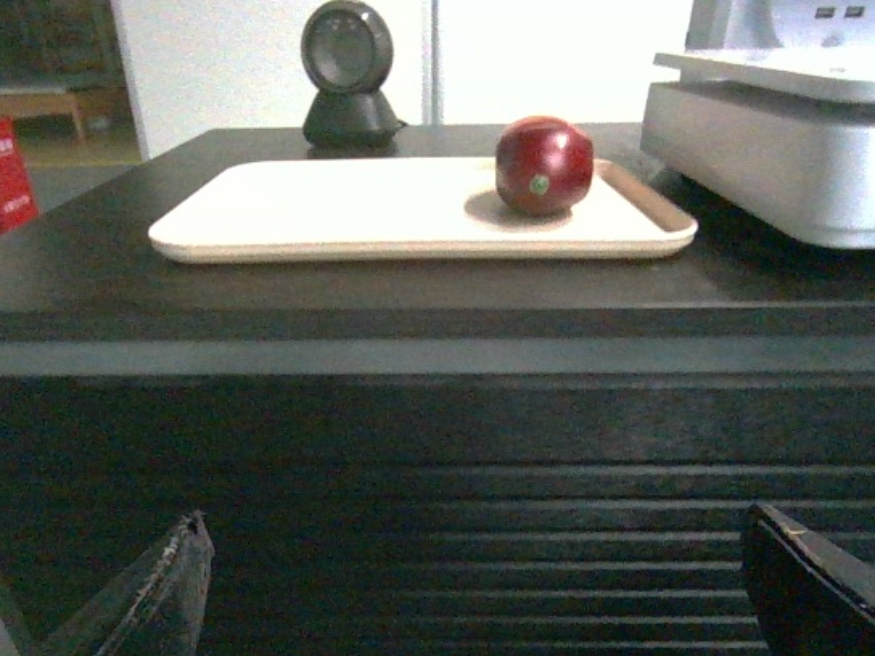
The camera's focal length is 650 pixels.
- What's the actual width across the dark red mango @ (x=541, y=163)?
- Probably around 5.8 centimeters.
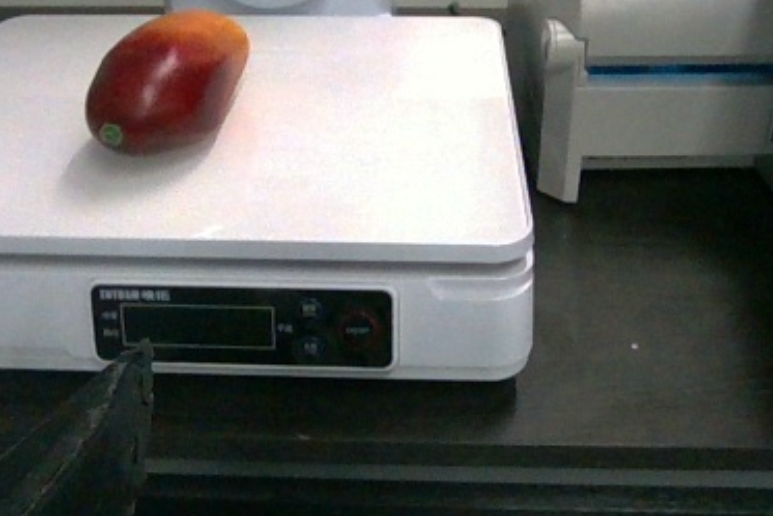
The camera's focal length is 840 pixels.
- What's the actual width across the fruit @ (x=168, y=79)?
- Probably around 6.3 centimeters.
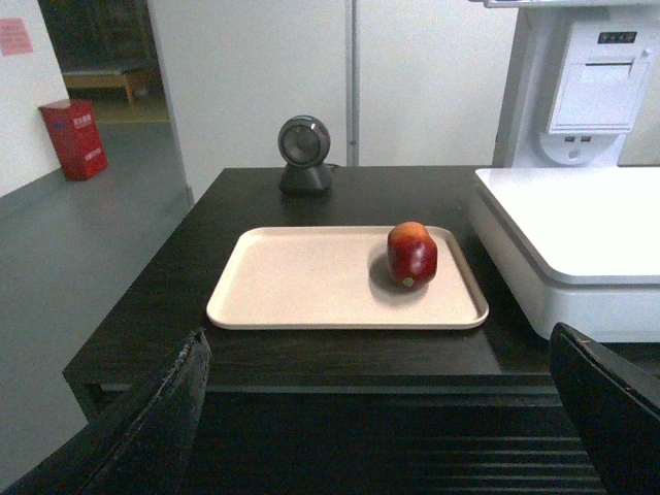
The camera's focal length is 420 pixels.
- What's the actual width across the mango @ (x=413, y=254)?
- Probably around 5.7 centimeters.
